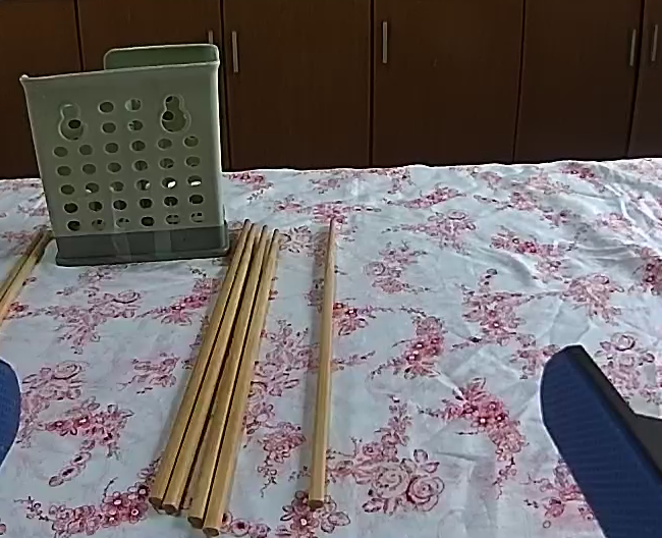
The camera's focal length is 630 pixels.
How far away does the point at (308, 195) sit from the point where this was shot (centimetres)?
55 centimetres

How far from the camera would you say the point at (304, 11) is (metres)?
1.49 metres

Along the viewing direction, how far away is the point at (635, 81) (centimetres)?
166 centimetres

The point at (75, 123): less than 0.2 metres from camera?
no

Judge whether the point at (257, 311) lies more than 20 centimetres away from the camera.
yes

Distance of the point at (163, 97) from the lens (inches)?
15 inches

